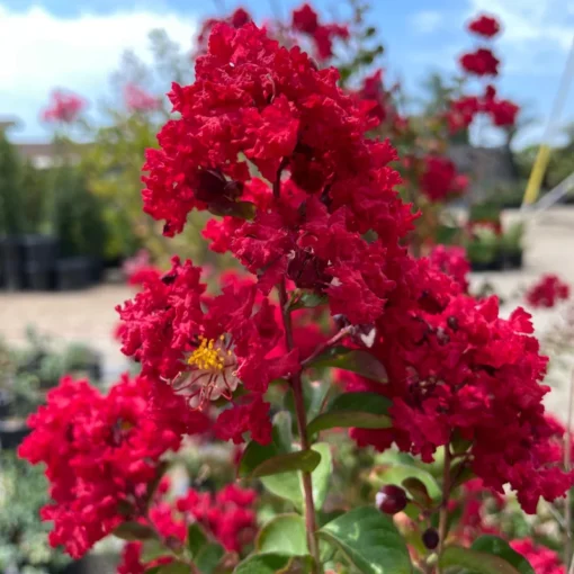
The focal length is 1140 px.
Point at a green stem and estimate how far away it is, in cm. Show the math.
Position in the image: (303, 435)
Opposite edges: (283, 281), (316, 572)
Size in the image = sqrt((316 - 283)^2 + (572 - 281)^2) = 293 px
Physical size ≈ 11.6 cm
Distance = focal length * physical size / size in the image = 1140 * 11.6 / 293 = 45.1 cm
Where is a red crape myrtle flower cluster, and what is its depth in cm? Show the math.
Position in the image: (99, 456)
Opposite edges: (59, 544), (137, 377)
Size in the image = sqrt((137 - 59)^2 + (544 - 377)^2) = 184 px
Physical size ≈ 7.8 cm
Distance = focal length * physical size / size in the image = 1140 * 7.8 / 184 = 48.3 cm
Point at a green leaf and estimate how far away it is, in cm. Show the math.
Position in the image: (353, 413)
Opposite edges: (308, 423), (389, 405)
Size in the image = sqrt((389 - 308)^2 + (423 - 405)^2) = 83 px
Physical size ≈ 3.1 cm
Distance = focal length * physical size / size in the image = 1140 * 3.1 / 83 = 42.6 cm
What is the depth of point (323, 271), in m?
0.392
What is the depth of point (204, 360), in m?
0.405
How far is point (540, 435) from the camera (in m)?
0.432
